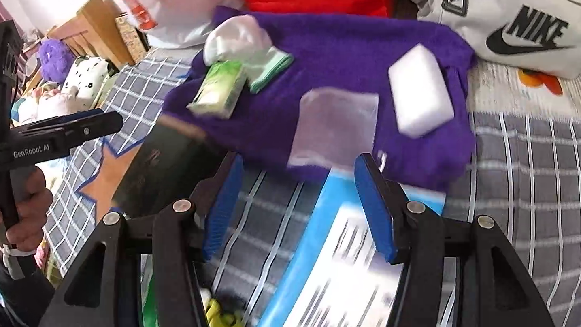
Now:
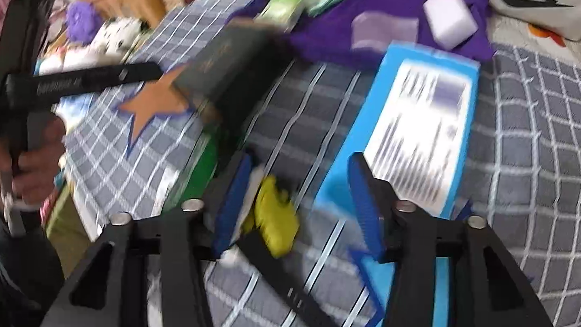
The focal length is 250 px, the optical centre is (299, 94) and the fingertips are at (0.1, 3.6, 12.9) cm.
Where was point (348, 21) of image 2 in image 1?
[295, 99]
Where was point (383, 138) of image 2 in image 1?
[308, 305]
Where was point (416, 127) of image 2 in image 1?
[346, 295]
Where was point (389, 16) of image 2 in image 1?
[343, 93]
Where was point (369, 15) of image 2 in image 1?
[319, 92]
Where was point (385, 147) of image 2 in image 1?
[309, 316]
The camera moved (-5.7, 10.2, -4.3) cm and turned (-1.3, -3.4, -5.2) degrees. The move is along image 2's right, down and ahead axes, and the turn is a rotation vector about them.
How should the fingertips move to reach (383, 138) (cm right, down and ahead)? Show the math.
In image 1: (308, 305)
Lens distortion: too large to triangulate
Estimated depth ≈ 16.2 cm
Right of the camera ≈ 5.8 cm
Down from the camera ≈ 3.0 cm
From the fingertips = (right, down, depth) - fingertips = (5.8, 3.0, 16.2) - (0.1, 3.6, 12.9) = (5.7, -0.6, 3.3) cm
Would closing now pinch that exact spot? no
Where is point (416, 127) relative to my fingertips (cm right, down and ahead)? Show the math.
In image 1: (346, 295)
Lens distortion: too large to triangulate
Estimated depth ≈ 16.0 cm
Right of the camera ≈ 8.1 cm
Down from the camera ≈ 2.3 cm
From the fingertips = (right, down, depth) - fingertips = (8.1, 2.3, 16.0) - (0.1, 3.6, 12.9) = (8.0, -1.3, 3.1) cm
Would closing now pinch that exact spot? no
